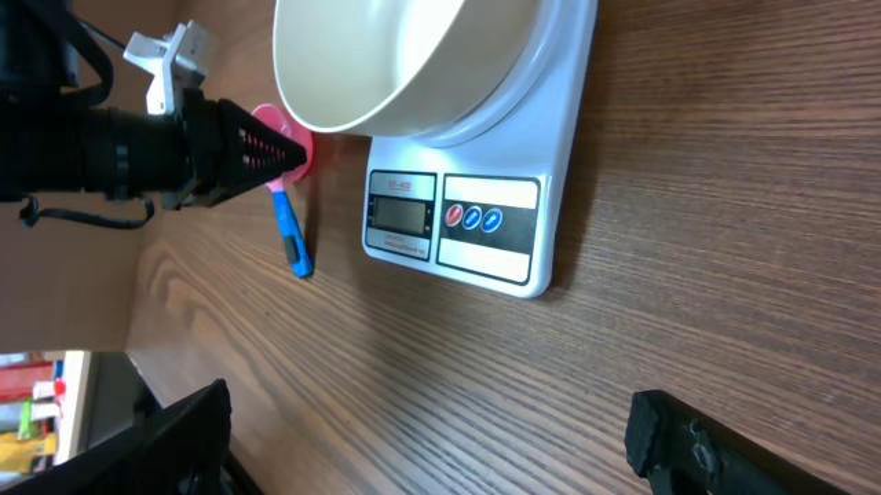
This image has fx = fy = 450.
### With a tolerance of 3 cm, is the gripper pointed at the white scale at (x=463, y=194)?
yep

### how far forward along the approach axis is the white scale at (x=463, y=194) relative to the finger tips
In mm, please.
approx. 176 mm

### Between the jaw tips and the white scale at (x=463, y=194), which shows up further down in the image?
the jaw tips

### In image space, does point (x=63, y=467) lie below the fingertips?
yep

